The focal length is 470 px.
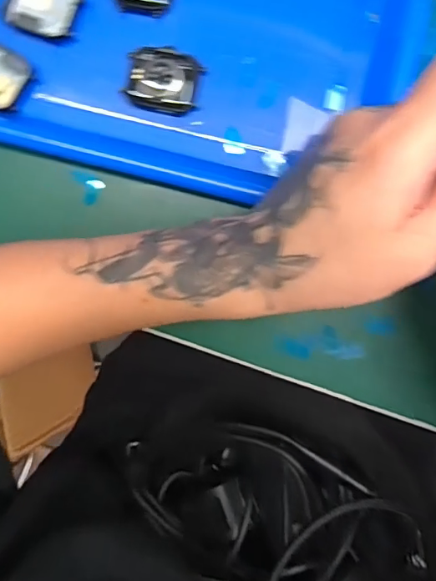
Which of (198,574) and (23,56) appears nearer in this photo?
(23,56)

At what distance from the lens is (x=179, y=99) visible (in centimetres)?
26.5

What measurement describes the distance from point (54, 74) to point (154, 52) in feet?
0.213

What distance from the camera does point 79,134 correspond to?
27.7 centimetres

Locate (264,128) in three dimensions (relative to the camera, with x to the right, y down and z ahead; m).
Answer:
(0.029, -0.100, 0.275)

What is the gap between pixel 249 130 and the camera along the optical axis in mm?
275

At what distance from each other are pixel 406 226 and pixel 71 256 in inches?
5.97

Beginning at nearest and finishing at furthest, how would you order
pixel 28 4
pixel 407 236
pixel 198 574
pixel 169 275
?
pixel 407 236
pixel 169 275
pixel 28 4
pixel 198 574

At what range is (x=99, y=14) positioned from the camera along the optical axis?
0.258m

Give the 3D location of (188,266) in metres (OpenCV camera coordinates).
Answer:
(-0.013, -0.012, 0.208)

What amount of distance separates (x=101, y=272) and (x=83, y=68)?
0.140 meters

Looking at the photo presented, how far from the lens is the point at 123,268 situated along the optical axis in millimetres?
216

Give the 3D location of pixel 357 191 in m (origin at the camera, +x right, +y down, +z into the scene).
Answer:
(0.052, -0.038, 0.174)

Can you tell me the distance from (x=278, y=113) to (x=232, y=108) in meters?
0.028

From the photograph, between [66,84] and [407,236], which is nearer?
[407,236]

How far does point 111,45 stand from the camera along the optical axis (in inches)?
10.32

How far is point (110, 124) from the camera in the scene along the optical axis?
27.4cm

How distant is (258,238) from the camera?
202 millimetres

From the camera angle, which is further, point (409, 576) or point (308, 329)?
point (409, 576)

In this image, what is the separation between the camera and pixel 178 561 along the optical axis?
36.5 centimetres

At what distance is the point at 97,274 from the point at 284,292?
8.6cm

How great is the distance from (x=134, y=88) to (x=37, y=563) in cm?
27.2

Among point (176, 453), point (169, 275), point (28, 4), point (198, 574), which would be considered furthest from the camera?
point (176, 453)
